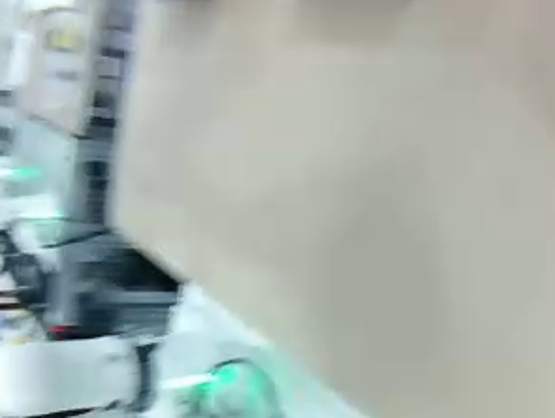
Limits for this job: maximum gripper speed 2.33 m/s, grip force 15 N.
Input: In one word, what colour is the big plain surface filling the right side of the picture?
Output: Beige
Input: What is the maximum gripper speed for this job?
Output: 2.33 m/s
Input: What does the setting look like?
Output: It looks like a bright, cluttered indoor space, though it is too blurred to say more.
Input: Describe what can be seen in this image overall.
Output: The image is very blurry, and a large plain beige surface fills most of it. Along the left side and the bottom left there is a jumble of white, grey and black shapes that are hard to identify. A few green glowing patches and a small red spot also show up there.
Input: For this image, is the camera closer to the point at (550, 189) or not, when compared with the spot at pixel (96, 360)?
Output: Yes.
Input: If I'm looking through this camera, how far away is the spot at pixel (497, 113)? Use a full sentence.
Output: In this image, the depth of the spot at pixel (497, 113) is roughly 501 millimetres.
